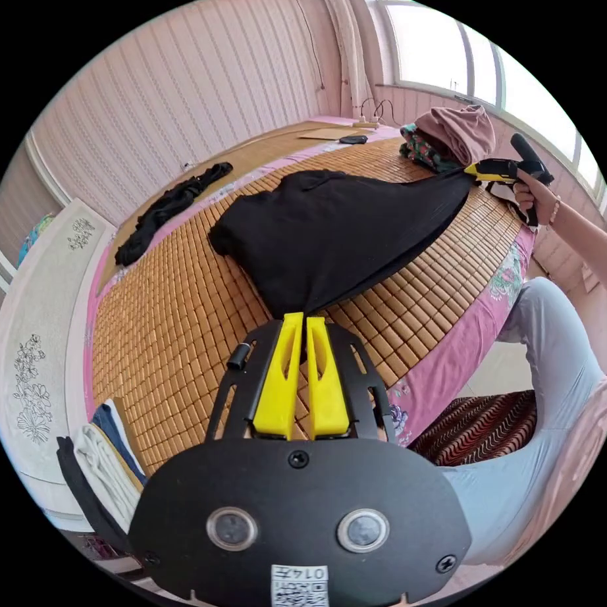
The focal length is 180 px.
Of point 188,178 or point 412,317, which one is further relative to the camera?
point 188,178

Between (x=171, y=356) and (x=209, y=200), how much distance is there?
2.430ft

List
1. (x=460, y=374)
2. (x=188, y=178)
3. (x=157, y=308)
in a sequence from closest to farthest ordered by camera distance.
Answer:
(x=460, y=374) → (x=157, y=308) → (x=188, y=178)

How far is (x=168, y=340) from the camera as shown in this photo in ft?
1.35

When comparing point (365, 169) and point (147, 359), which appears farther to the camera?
point (365, 169)

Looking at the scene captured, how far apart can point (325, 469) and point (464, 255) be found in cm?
55.3

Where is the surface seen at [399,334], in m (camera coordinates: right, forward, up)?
(0.178, 0.314, -0.057)

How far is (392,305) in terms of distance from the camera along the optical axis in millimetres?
344

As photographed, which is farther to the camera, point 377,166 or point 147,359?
point 377,166

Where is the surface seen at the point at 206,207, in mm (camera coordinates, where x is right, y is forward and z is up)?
(-443, 720, 444)

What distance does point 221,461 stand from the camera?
0.132ft

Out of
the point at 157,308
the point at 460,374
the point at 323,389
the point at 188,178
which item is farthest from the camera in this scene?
the point at 188,178

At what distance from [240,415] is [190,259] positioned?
62.8 centimetres

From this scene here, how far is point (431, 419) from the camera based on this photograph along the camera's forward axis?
9.56 inches

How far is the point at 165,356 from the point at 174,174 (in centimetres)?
179.1

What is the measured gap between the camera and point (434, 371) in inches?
10.61

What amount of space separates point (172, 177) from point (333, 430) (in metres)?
2.10

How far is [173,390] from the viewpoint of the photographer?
0.34m

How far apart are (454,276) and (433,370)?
23.3 centimetres

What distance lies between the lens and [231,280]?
0.45 m

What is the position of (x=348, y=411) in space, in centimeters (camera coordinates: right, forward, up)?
(1.7, 6.3, -4.2)

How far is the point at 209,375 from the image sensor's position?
0.34 meters

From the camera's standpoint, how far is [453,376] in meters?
0.26
